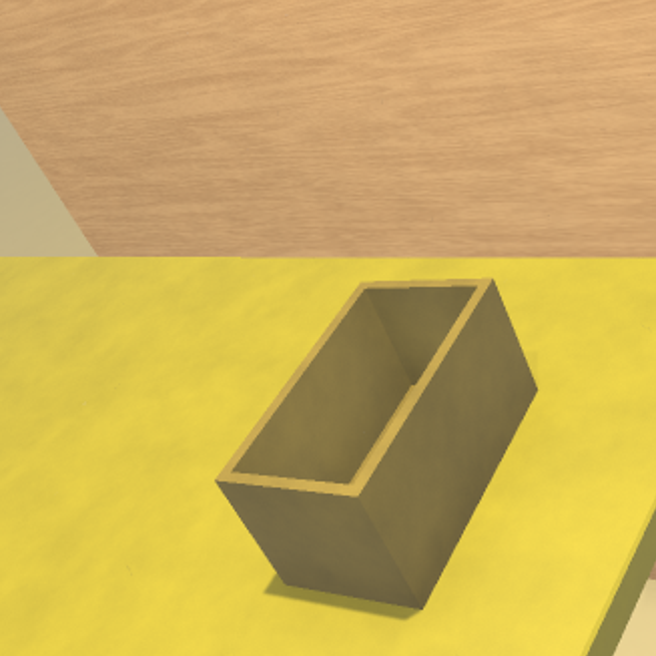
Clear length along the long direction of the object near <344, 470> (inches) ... 6.6
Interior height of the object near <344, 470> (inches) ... 3.4
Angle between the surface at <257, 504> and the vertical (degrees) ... 0
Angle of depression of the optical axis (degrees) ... 30
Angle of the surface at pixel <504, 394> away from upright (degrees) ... 0
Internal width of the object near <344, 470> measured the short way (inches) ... 3.5
